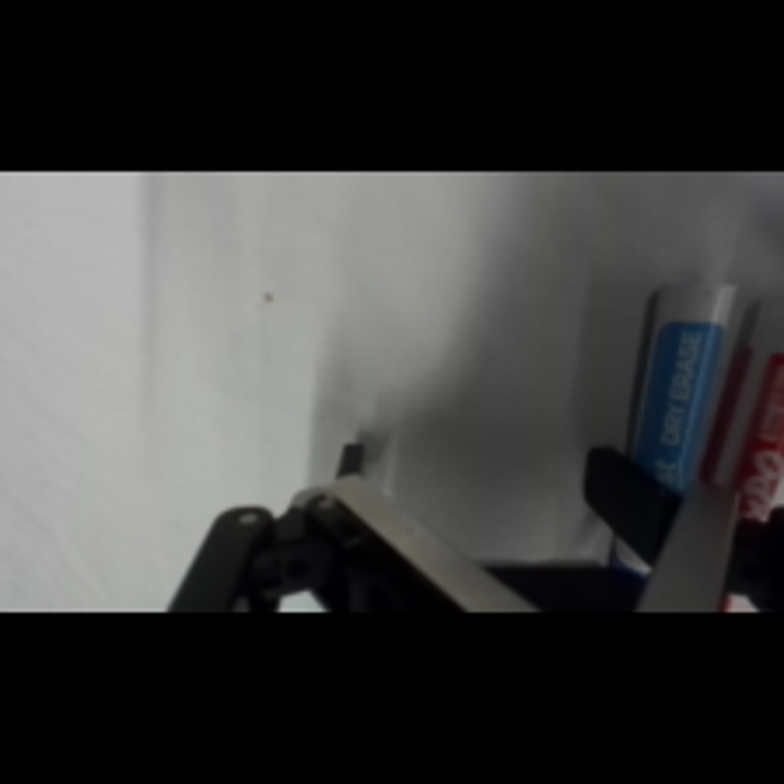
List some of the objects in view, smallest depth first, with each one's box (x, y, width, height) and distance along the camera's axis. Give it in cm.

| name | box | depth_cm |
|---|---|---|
| red dry erase marker | [704, 298, 80, 224] | 12.4 |
| blue dry erase marker | [616, 287, 119, 283] | 12.5 |

